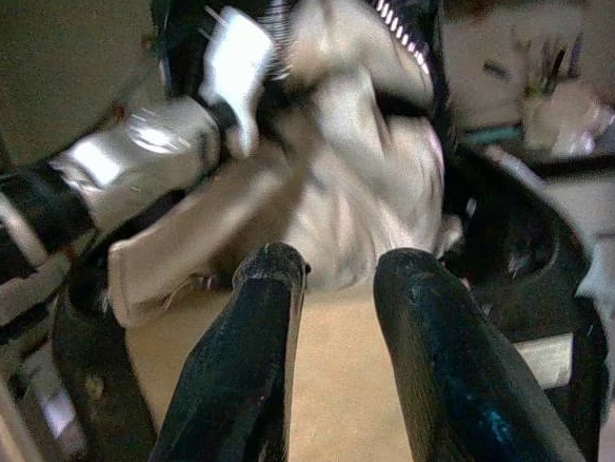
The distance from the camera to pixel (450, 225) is 576 millimetres.
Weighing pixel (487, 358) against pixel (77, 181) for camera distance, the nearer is pixel (487, 358).
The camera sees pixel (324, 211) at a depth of 450 millimetres.
